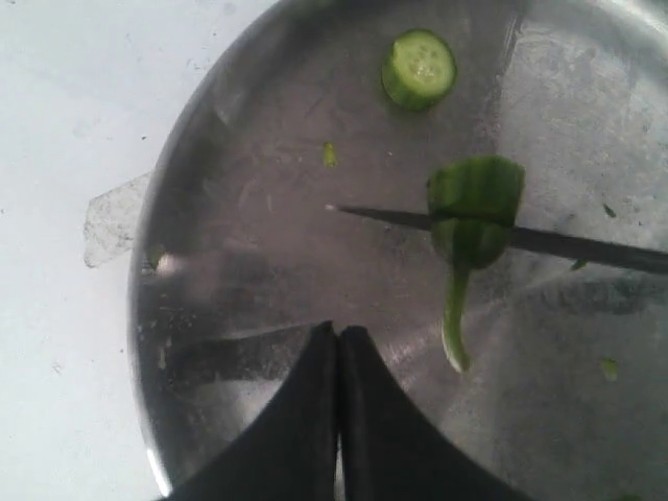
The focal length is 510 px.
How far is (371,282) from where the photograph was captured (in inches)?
7.26

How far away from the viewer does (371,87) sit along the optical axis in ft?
0.627

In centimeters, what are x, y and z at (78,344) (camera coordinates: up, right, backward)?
(-3.8, -8.1, -16.6)

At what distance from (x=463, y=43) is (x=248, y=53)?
8.3 cm

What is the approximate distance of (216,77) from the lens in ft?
0.563

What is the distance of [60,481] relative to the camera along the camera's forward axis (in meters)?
0.162

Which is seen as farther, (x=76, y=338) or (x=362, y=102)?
(x=362, y=102)

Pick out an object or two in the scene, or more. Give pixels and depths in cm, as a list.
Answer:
- knife [543, 241]: 19.7 cm
- vegetable [472, 219]: 18.5 cm

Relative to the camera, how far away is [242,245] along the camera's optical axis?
0.582 ft

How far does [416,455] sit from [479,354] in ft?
0.422

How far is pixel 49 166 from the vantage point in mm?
170

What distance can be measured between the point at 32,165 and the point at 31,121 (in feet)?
0.048

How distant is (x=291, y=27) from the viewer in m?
0.180

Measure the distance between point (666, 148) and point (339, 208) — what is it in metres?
0.137

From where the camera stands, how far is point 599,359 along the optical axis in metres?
0.195

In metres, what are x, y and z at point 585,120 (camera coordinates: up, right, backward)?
(0.042, 0.100, -0.206)

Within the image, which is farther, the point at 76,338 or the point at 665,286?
the point at 665,286
